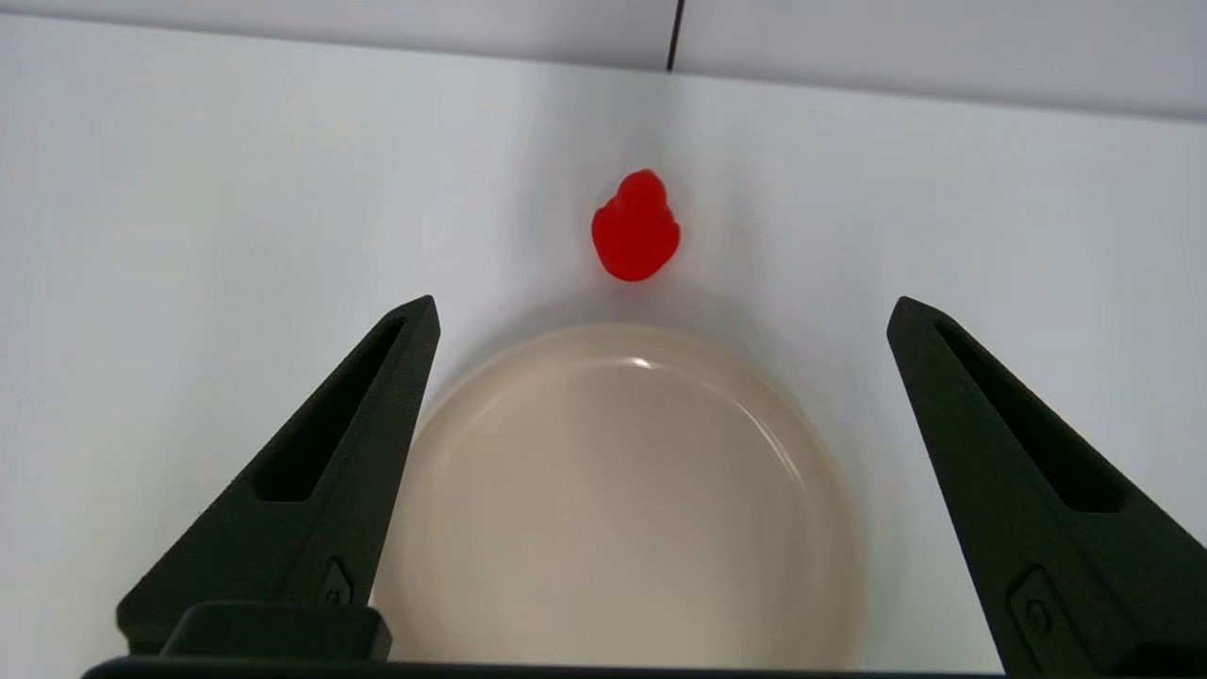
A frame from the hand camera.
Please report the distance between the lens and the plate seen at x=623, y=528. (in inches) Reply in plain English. The distance from the camera to the plate seen at x=623, y=528 is 11.6 inches.
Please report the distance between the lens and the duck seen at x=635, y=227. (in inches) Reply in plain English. The distance from the camera to the duck seen at x=635, y=227 is 12.2 inches.
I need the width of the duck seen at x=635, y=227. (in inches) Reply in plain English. Width-wise, the duck seen at x=635, y=227 comes in at 1.8 inches.
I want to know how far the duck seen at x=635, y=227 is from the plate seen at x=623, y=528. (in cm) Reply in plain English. The plate seen at x=623, y=528 lies at a distance from the duck seen at x=635, y=227 of about 15.0 centimeters.
